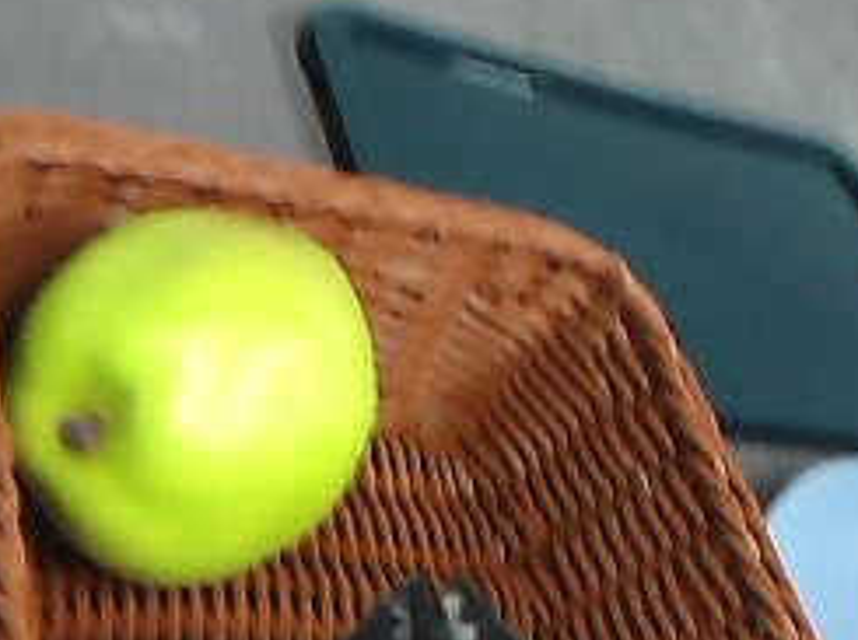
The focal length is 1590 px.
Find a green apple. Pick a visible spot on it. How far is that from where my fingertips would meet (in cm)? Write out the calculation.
Where the fingertips would meet: pixel (431, 634), depth: about 13.3 cm
Green apple: pixel (190, 361), depth: about 28.7 cm
Ahead = object depth - fingertip depth = 28.7 - 13.3 = 15.4 cm
Right of the fingertips: about -4.4 cm
Down from the fingertips: about -1.8 cm
Straight-line distance = sqrt(ahead^2 + right^2 + down^2) = sqrt(15.4^2 + (-4.4)^2 + (-1.8)^2) = 16.1 cm
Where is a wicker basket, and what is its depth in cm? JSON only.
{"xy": [551, 466], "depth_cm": 40.6}
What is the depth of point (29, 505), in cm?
31.8
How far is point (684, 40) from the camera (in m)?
0.668
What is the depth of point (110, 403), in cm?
28.5
